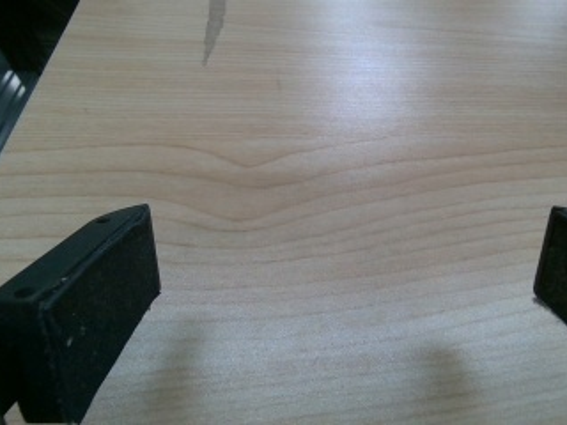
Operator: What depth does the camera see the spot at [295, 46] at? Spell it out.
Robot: one hundred ninety-five millimetres
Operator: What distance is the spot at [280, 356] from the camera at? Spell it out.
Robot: one hundred six millimetres
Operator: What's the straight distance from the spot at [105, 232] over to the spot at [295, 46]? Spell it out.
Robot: one hundred fifty-four millimetres
